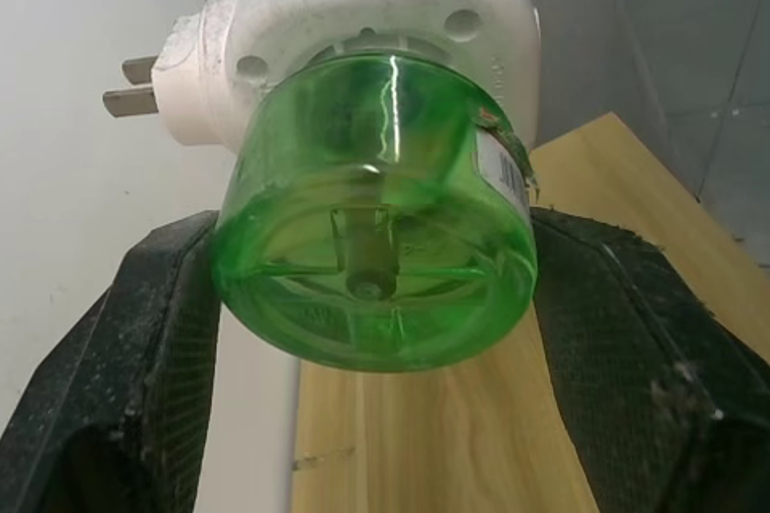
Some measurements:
I need the width of the green translucent liquid bottle located at (376,241). Report lengths in cm. Round it. Number only. -> 4
How far off is the green translucent liquid bottle located at (376,241) from whoever took this picture? Report lengths in cm. Round it. Number only. -> 8
